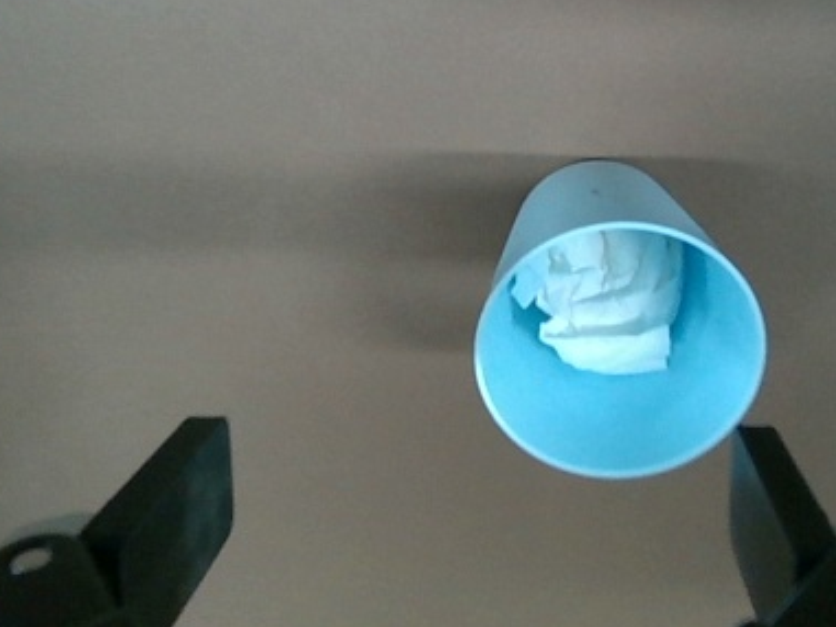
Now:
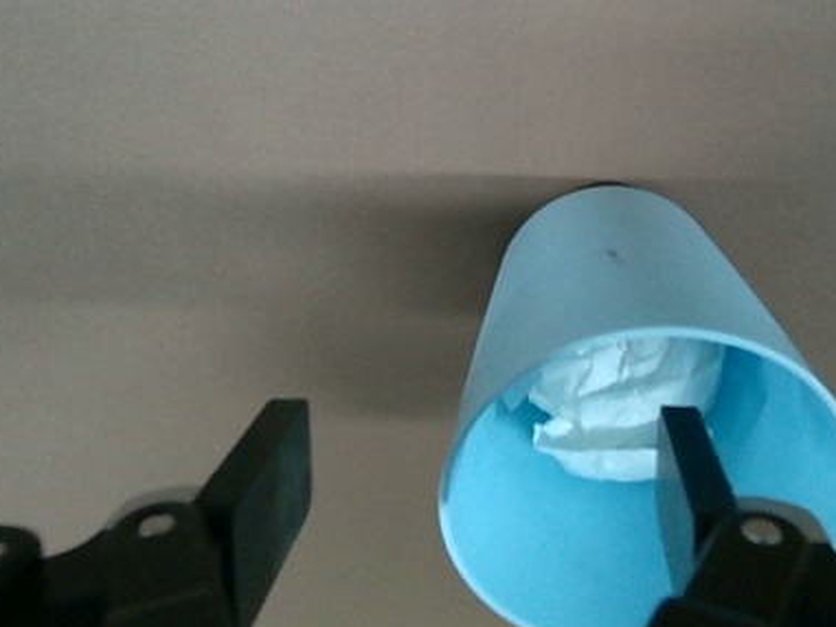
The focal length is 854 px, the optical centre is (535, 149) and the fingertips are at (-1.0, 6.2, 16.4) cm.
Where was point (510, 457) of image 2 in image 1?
[521, 348]
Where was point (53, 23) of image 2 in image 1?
[191, 38]
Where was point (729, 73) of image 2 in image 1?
[689, 80]
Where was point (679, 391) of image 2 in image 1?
[645, 298]
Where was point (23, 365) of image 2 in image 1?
[146, 307]
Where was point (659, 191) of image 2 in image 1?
[635, 165]
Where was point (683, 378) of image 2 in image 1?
[648, 289]
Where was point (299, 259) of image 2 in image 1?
[360, 217]
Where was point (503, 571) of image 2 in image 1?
[523, 422]
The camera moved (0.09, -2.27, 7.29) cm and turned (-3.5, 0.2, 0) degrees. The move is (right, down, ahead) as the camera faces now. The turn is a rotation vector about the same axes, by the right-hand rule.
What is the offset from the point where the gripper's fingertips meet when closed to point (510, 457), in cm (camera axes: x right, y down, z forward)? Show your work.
Match in image 1: (521, 348)
Lens distortion: small
Without the rotation = (521, 348) rotated by (3.5, -0.2, 0) degrees = (518, 294)
Shift in y = 294 - 457 = -163 px
Pixels from centre = 294 - 149 = 145 px
Depth = (focal length * move down - pixels from centre * move ahead) / shift = (854 * (-2.27) - 145 * 7.29) / (-163) = (-1938.58 - 1057.05) / (-163) = -2995.63 / (-163) = 18.4 cm
Right of the camera = (x - centre x) * depth / focal length = (510 - 535) * 18.4 / 854 = -0.5 cm
Down from the camera = (y - centre y) * depth / focal length = (457 - 149) * 18.4 / 854 = 6.6 cm
From the fingertips = (right, down, depth) - fingertips = (-0.5, 6.6, 18.4) - (-1.0, 6.2, 16.4) = (0.5, 0.4, 2.0) cm
Would closing now pinch that exact spot? no
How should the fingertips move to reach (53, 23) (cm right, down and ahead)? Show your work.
Match in image 1: (191, 38)
Lens distortion: small
Without the rotation = (191, 38) rotated by (3.5, -0.2, 0) degrees = (184, -16)
Shift in x = 184 - 53 = 131 px
Pixels from centre = 184 - 535 = -351 px
Depth = (focal length * move right - pixels from centre * move ahead) / shift = (854 * 0.09 - (-351) * 7.29) / 131 = (76.86 - (-2558.79)) / 131 = 2635.65 / 131 = 20.1 cm
Right of the camera = (x - centre x) * depth / focal length = (53 - 535) * 20.1 / 854 = -11.3 cm
Down from the camera = (y - centre y) * depth / focal length = (23 - 149) * 20.1 / 854 = -3.0 cm
From the fingertips = (right, down, depth) - fingertips = (-11.3, -3.0, 20.1) - (-1.0, 6.2, 16.4) = (-10.3, -9.2, 3.7) cm
Would closing now pinch that exact spot? no
